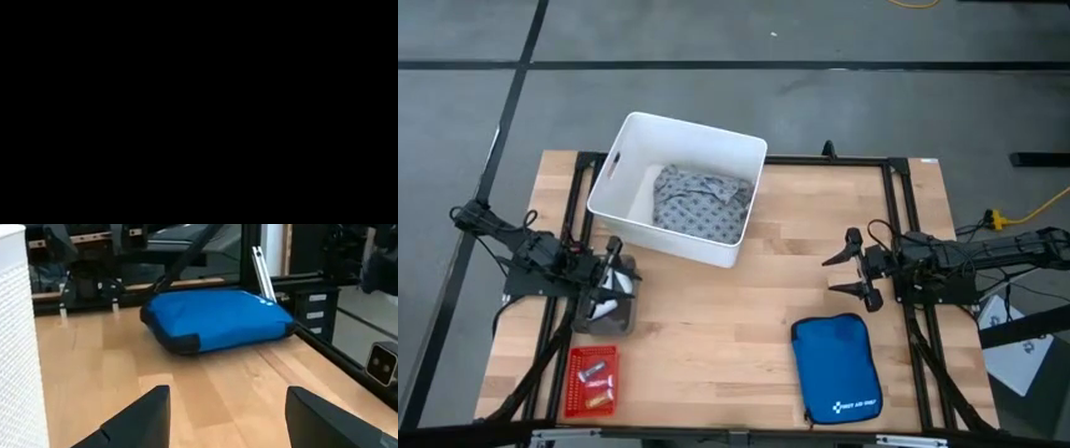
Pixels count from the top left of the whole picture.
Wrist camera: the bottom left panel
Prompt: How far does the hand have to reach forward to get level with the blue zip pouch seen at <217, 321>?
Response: 416 millimeters

